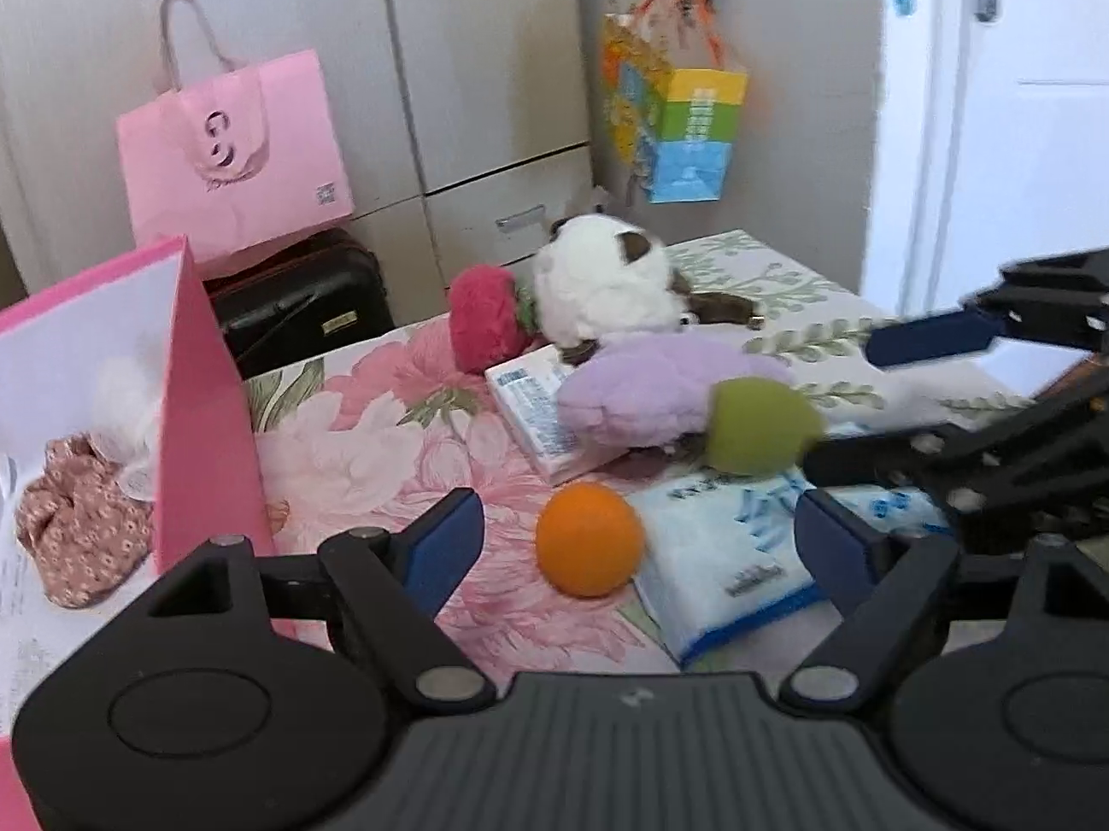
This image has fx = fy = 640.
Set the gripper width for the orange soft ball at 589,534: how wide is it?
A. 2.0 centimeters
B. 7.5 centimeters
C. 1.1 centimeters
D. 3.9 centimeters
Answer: D.
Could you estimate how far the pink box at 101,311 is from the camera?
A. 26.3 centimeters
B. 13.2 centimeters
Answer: A.
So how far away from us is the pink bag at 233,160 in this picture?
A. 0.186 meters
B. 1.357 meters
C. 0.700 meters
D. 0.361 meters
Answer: C.
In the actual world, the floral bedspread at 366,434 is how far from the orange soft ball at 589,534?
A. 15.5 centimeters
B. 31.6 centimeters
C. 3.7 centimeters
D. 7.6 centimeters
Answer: A.
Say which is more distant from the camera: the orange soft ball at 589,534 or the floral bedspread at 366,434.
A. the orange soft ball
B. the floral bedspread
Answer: B.
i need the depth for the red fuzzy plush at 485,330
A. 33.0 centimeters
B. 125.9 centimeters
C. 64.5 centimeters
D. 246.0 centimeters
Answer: A.
